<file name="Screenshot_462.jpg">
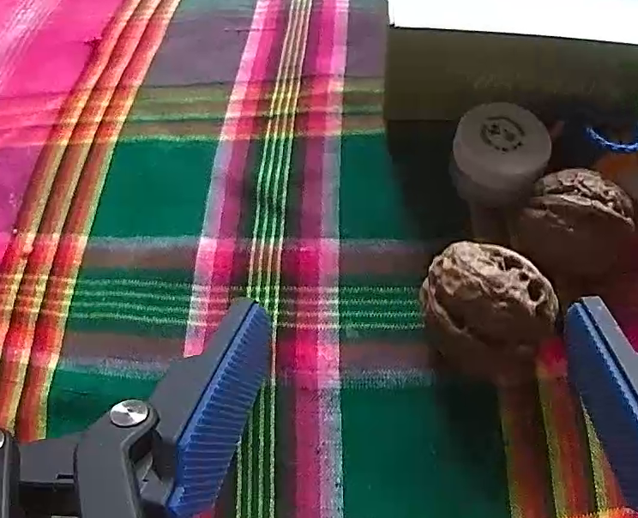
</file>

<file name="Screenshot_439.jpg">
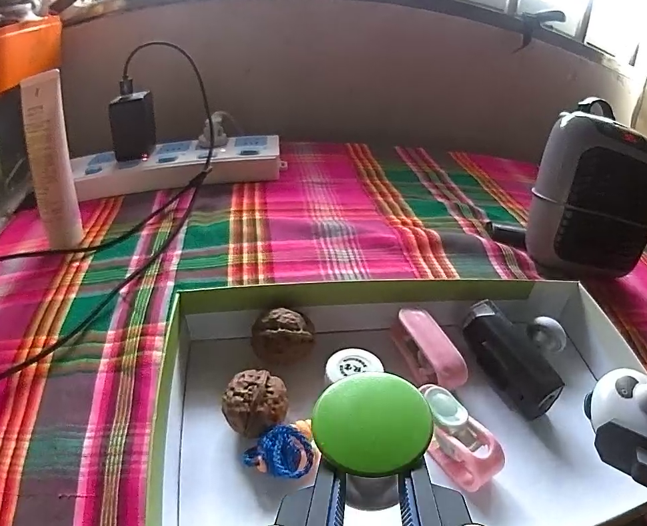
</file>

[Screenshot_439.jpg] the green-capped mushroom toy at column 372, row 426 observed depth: 10.2cm
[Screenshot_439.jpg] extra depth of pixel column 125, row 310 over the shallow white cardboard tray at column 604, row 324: 3.6cm
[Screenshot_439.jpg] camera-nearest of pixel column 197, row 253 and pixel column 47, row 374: Pixel column 47, row 374
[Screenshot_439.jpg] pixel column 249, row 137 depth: 43.6cm
